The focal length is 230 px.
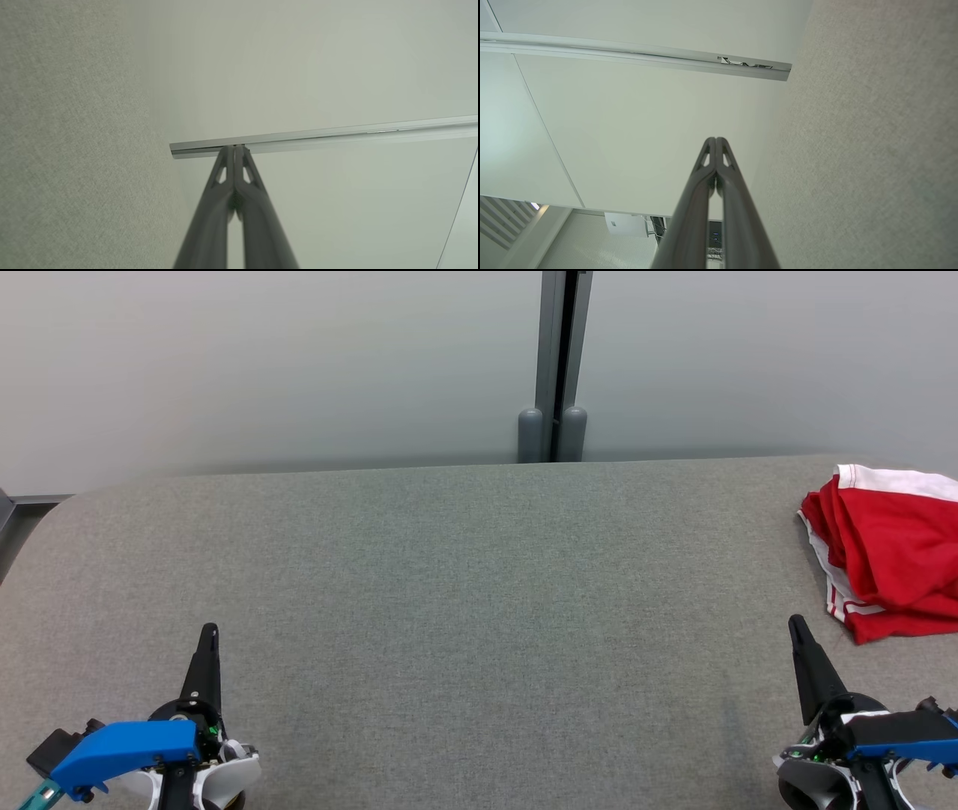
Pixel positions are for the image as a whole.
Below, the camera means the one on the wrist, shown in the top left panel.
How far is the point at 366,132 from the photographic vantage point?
70.2 cm

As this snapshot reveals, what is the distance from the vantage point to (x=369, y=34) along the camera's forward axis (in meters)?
0.592

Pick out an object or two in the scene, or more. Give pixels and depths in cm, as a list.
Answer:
- metal rail (364, 132): 70.4 cm

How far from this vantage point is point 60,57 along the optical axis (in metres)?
0.188

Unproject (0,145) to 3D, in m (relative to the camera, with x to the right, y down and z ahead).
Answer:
(-0.147, 0.007, 0.138)

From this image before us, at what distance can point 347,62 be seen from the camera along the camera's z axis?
24.55 inches

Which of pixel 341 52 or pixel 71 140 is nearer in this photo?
pixel 71 140

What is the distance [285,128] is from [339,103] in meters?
0.171

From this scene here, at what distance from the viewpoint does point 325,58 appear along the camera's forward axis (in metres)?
0.624

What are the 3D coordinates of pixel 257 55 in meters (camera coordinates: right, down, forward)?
(0.050, -0.214, 0.632)

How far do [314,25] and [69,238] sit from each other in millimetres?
641

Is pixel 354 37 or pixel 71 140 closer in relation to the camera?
pixel 71 140

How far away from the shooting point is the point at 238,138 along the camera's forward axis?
73.3 centimetres

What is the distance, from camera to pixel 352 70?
0.632 m

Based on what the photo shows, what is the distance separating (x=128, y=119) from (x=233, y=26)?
0.438 meters

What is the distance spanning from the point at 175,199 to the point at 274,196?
19.34 inches

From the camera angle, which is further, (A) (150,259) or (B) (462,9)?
(B) (462,9)

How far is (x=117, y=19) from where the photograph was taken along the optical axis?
282mm
